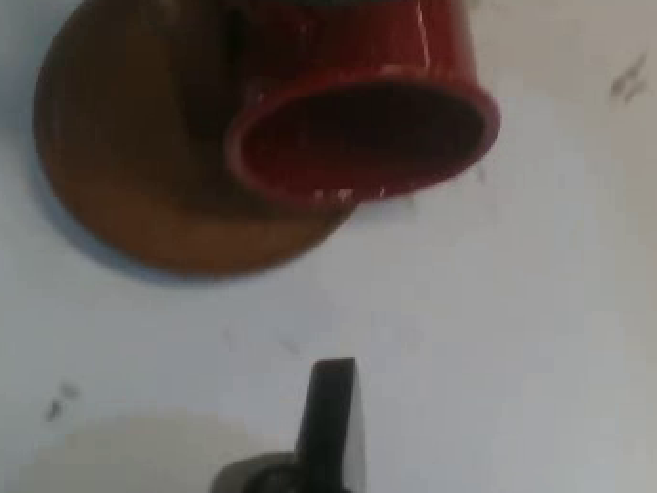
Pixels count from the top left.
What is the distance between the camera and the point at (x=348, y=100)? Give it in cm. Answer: Approx. 45.4 centimetres
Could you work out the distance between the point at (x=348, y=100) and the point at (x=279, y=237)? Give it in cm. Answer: Approx. 6.5 centimetres
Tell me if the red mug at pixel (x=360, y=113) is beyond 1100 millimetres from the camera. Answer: No
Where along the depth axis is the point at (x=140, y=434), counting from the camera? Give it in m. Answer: Approx. 0.468 metres
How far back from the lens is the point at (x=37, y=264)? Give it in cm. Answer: Approx. 48.7 centimetres
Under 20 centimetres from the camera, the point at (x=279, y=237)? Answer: No
